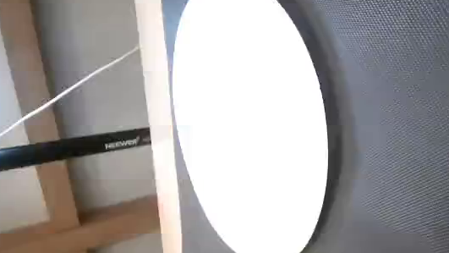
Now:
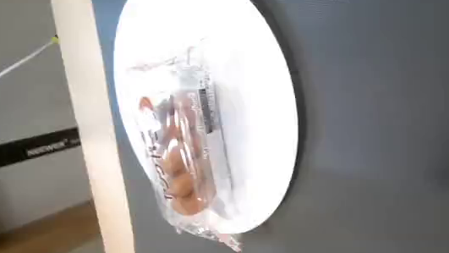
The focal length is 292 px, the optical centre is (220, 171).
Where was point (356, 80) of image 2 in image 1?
[364, 121]
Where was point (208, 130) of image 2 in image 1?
moved
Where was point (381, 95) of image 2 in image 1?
[396, 144]
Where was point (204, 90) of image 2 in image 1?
moved
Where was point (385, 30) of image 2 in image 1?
[403, 57]
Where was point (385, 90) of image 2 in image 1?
[401, 139]
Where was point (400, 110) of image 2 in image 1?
[420, 168]
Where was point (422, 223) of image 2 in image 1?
out of view
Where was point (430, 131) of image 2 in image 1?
out of view
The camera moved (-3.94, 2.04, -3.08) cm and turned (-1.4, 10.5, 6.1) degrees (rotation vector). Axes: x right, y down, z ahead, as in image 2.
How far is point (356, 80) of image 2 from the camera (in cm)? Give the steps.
Match in image 1: (364, 121)
Lens distortion: small
Corrected for the turn = (364, 121) rotated by (1.4, -10.5, -6.1) degrees = (297, 106)
Disparity in x = 297 − 356 = -59 px
Pixels from centre = 297 − 220 = 77 px
Depth = (focal length × move right − pixels from centre × move ahead) ÷ disparity = (292 × (-3.94) − 77 × (-3.08)) ÷ (-59) = (-1150.48 − (-237.16)) ÷ (-59) = -913.32 ÷ (-59) = 15.5 cm
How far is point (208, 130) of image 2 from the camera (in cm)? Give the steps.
Match in image 1: it moved, so can't triangulate
Depth by eye ≈ 21.8 cm
